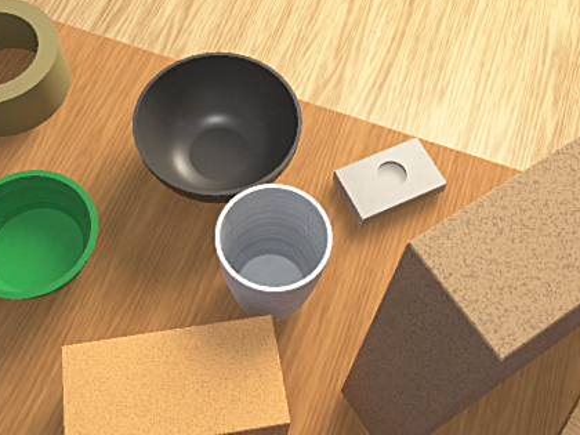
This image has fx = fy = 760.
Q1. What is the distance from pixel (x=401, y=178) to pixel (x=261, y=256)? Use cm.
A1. 13 cm

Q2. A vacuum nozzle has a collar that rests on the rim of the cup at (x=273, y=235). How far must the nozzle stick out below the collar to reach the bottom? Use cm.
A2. 9 cm

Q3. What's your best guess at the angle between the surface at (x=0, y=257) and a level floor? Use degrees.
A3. 0°

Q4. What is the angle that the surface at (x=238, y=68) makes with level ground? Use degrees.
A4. 78°

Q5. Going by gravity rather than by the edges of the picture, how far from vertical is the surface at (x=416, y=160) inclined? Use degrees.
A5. 90°

